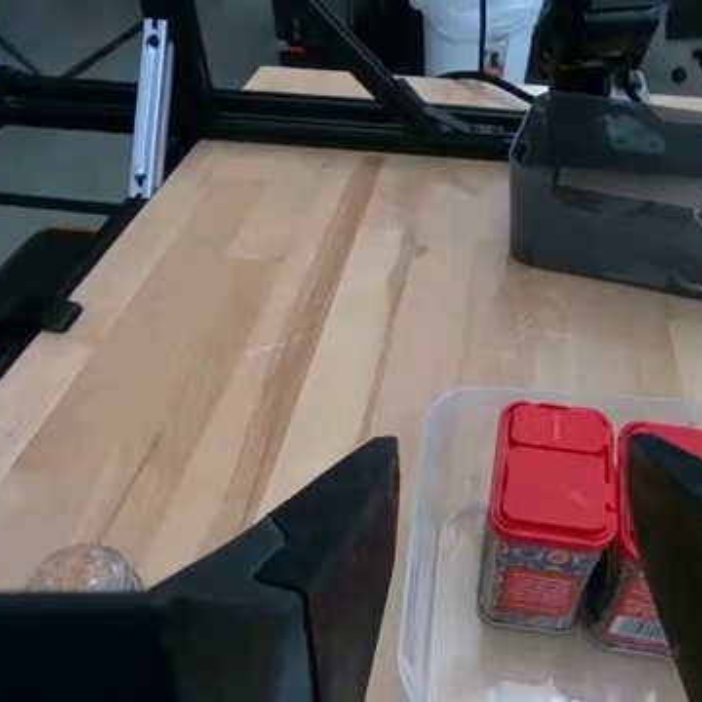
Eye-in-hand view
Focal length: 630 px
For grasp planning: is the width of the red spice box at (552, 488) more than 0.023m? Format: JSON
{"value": true}

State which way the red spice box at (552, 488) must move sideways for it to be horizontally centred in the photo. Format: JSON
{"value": "left"}

